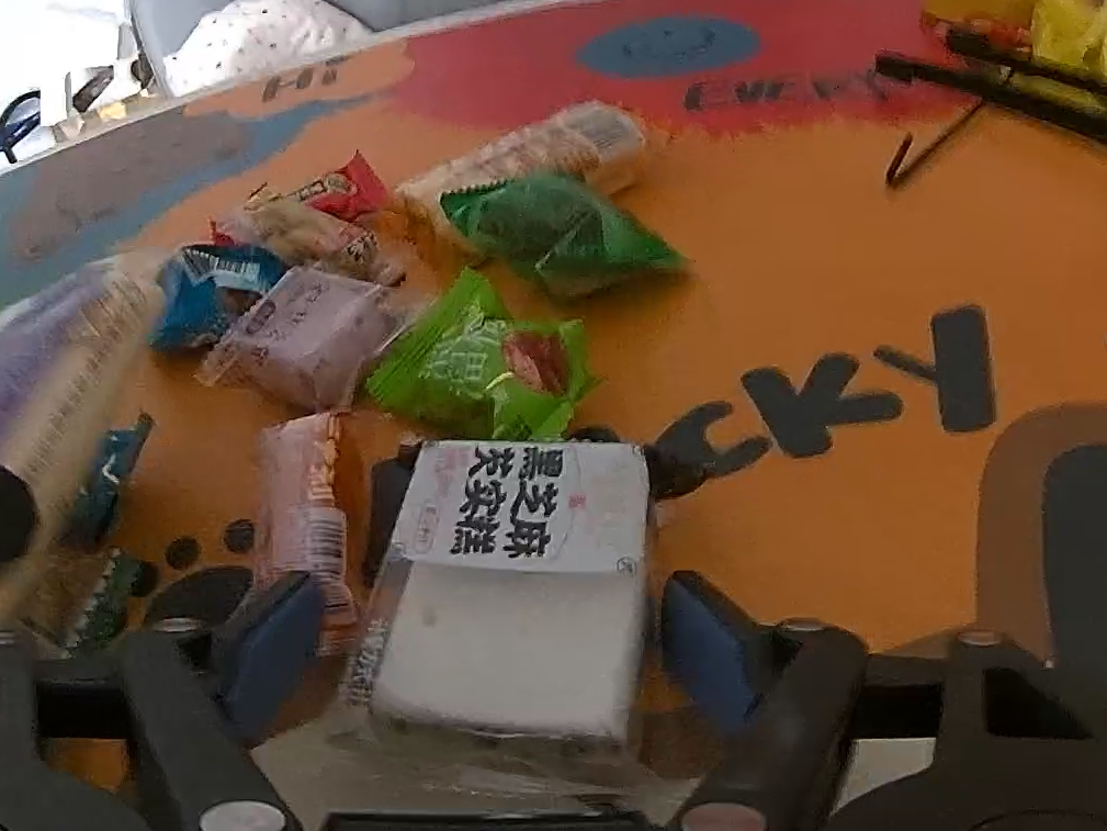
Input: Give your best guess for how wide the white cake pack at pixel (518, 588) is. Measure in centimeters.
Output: The white cake pack at pixel (518, 588): about 5.3 centimeters.
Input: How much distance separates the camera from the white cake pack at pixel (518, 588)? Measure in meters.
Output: The white cake pack at pixel (518, 588) sits about 0.152 meters away.
